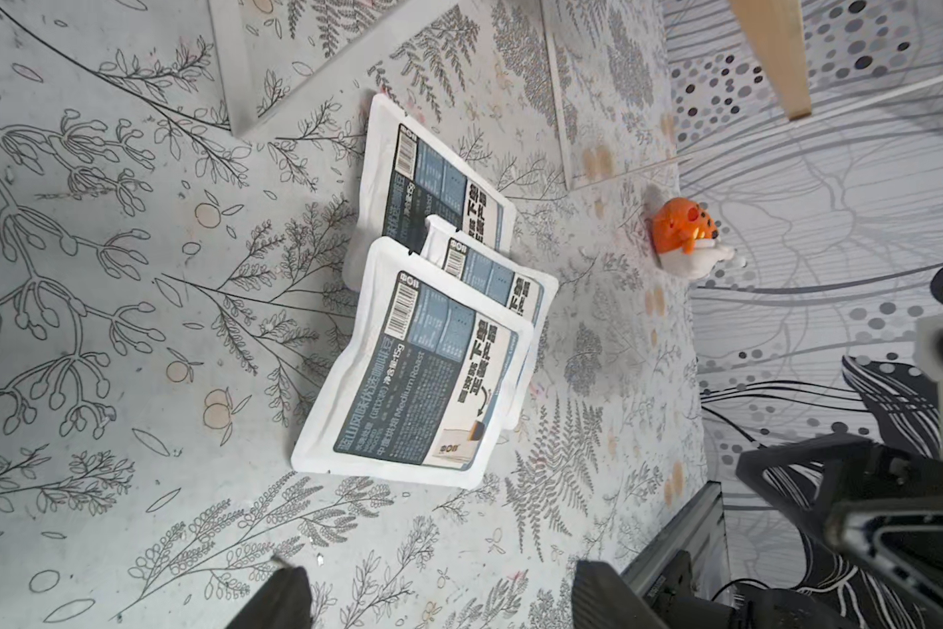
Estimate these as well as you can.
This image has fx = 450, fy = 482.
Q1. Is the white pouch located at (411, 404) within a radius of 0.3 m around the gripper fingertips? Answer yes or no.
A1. yes

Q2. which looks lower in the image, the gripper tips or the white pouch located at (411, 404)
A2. the gripper tips

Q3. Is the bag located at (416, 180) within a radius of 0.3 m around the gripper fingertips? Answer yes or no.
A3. yes

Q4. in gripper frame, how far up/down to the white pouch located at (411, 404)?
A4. down by 0.039 m

